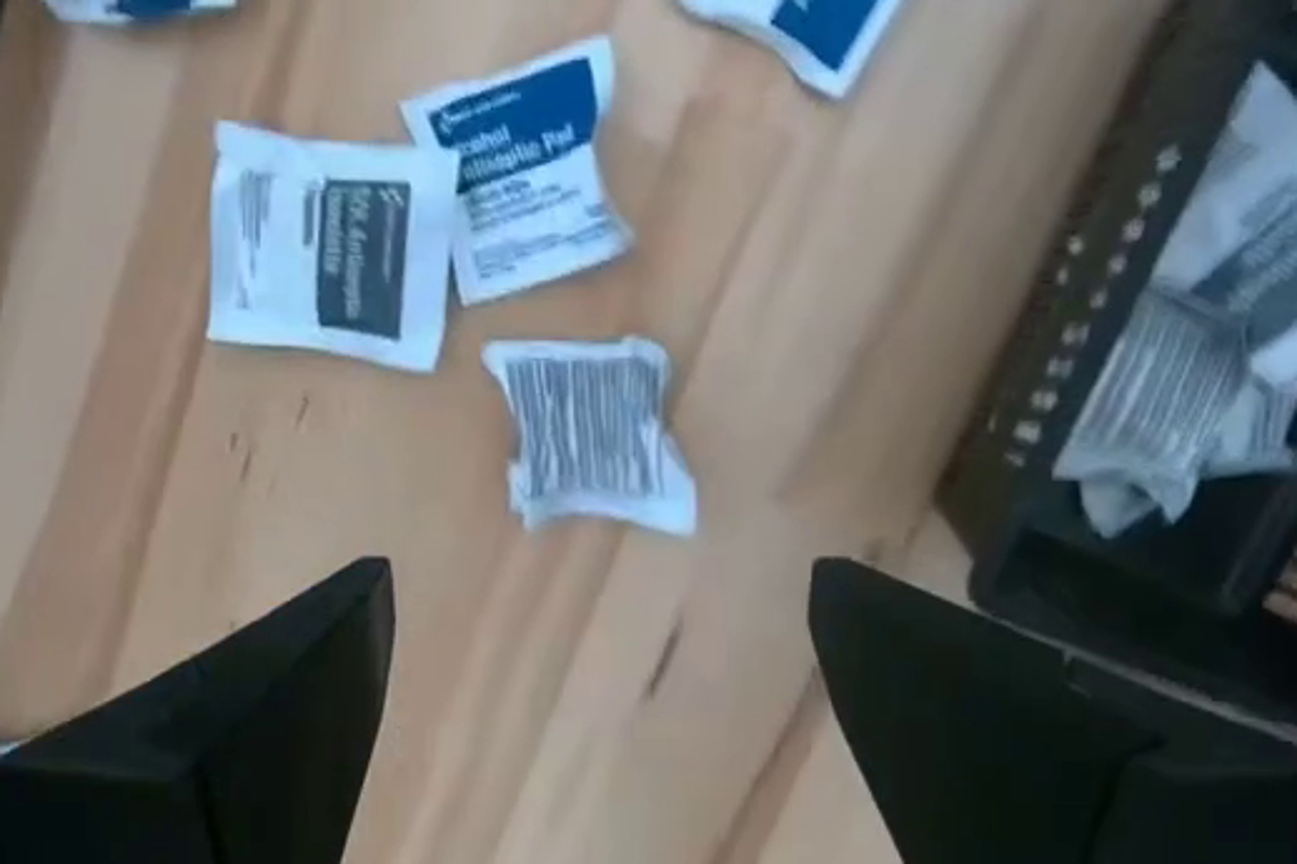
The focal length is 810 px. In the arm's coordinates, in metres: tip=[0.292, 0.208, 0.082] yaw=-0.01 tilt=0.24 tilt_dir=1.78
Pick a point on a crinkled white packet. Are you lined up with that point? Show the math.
Crinkled white packet: pixel (599, 467)
Going straight down, the gripper lands at: (600, 495)
Offset right in the image ≈ 0.000 m
Offset up in the image ≈ 0.007 m
Image right, in the arm's axes = (cos(yaw), sin(yaw)) = (cos(-0.01), sin(-0.01)) = (1.000, -0.010)
Image up, in the arm's axes = (-sin(yaw), cos(yaw)) = (0.010, 1.000)
Move = offset right · image right + offset up · image up = 0.000 · (1.000, -0.010) + 0.007 · (0.010, 1.000) = (0.000, 0.007) m
Goal = tip + move = (0.292, 0.208) + (0.000, 0.007) = (0.292, 0.215) m
Length of the move = √(0.000² + 0.007²) = 0.007 m
Lined up (within 0.02 m)? 0.007 < 0.02, so yes
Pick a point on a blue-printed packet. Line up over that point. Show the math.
Blue-printed packet: pixel (544, 229)
Going straight down, the gripper lands at: (600, 495)
Offset right in the image ≈ -0.014 m
Offset up in the image ≈ 0.063 m
Image right, in the arm's axes = (cos(yaw), sin(yaw)) = (cos(-0.01), sin(-0.01)) = (1.000, -0.010)
Image up, in the arm's axes = (-sin(yaw), cos(yaw)) = (0.010, 1.000)
Move = offset right · image right + offset up · image up = -0.014 · (1.000, -0.010) + 0.063 · (0.010, 1.000) = (-0.013, 0.063) m
Goal = tip + move = (0.292, 0.208) + (-0.013, 0.063) = (0.279, 0.271) m
Length of the move = √((-0.013)² + 0.063²) = 0.064 m
Lined up before moving (within 0.02 m)? 0.064 ≥ 0.02, so no
